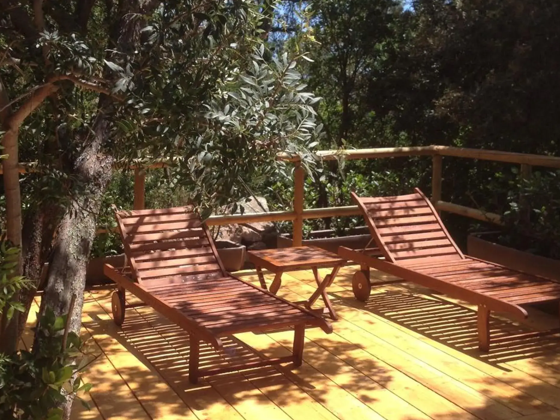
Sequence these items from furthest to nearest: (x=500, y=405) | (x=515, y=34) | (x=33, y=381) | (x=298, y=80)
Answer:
(x=515, y=34), (x=500, y=405), (x=298, y=80), (x=33, y=381)

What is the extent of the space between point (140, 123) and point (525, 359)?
3.52 m

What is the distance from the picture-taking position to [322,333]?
17.8 ft

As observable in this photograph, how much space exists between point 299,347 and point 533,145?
3.86m

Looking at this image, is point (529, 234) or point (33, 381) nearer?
point (33, 381)

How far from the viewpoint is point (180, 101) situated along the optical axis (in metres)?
2.07

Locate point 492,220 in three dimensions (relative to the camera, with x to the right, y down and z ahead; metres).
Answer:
(1.65, 0.08, 6.38)

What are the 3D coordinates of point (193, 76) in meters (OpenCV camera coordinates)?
(-0.24, -0.36, 2.19)

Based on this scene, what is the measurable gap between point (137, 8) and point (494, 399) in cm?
272

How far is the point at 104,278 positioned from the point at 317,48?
4238mm

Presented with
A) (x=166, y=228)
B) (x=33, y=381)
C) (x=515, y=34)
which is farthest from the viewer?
(x=515, y=34)

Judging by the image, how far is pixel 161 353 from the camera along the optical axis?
4916mm

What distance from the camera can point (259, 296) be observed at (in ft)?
16.0

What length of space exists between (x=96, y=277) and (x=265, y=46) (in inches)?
170

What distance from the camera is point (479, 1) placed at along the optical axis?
26.4 ft

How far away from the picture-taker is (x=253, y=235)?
26.0ft

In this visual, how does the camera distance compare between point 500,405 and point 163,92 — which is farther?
point 500,405

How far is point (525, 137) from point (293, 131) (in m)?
5.62

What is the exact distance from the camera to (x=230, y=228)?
7.83 m

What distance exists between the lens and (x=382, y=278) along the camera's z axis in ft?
22.8

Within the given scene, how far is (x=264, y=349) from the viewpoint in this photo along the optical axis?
197 inches

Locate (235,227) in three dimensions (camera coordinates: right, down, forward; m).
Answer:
(-0.44, 0.17, 7.91)

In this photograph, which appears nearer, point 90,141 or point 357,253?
point 90,141
